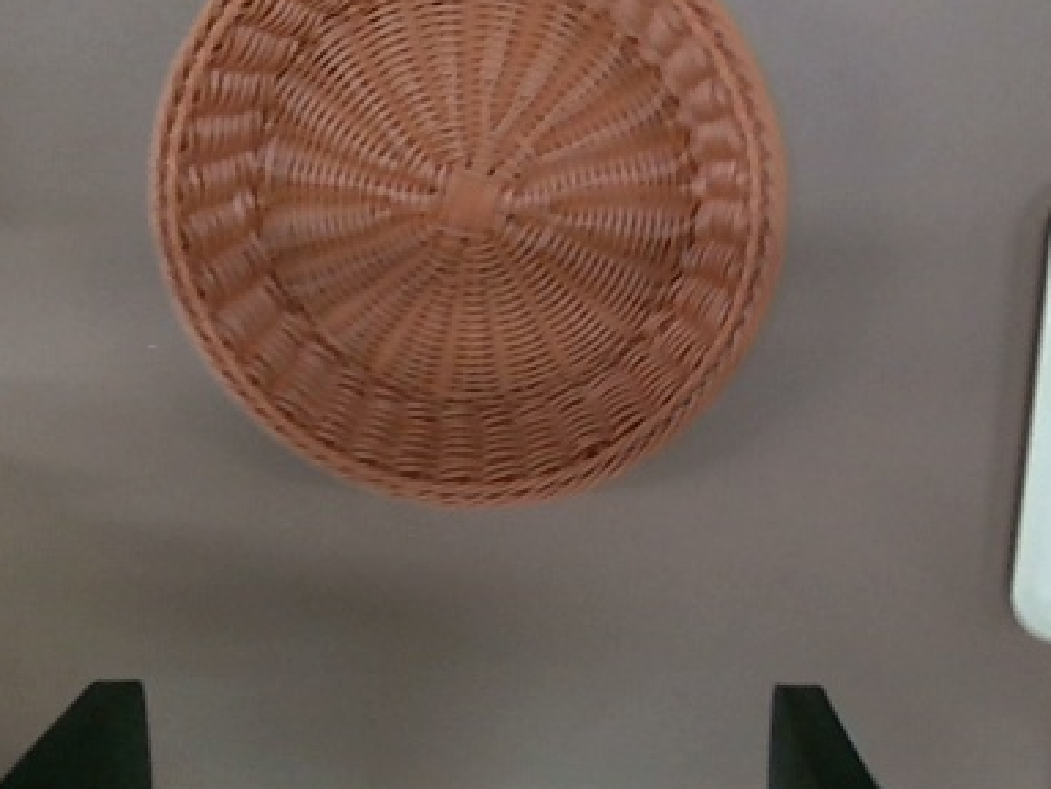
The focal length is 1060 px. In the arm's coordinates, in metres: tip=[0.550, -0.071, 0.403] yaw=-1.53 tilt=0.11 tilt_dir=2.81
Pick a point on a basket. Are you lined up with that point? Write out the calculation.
Basket: pixel (469, 182)
Where the gripper would land: (547, 259)
Gap right in the image ≈ -0.038 m
Gap up in the image ≈ 0.039 m
Image right, in the arm's axes = (cos(yaw), sin(yaw)) = (cos(-1.53), sin(-1.53)) = (0.041, -0.999)
Image up, in the arm's axes = (-sin(yaw), cos(yaw)) = (0.999, 0.041)
Move = gap right × image right + gap up × image up = -0.038 × (0.041, -0.999) + 0.039 × (0.999, 0.041) = (0.037, 0.040) m
Goal = tip + move = (0.550, -0.071) + (0.037, 0.040) = (0.587, -0.031) m
Length of the move = √(0.037² + 0.040²) = 0.054 m
Lined up (within 0.02 m)? 0.054 ≥ 0.02, so no
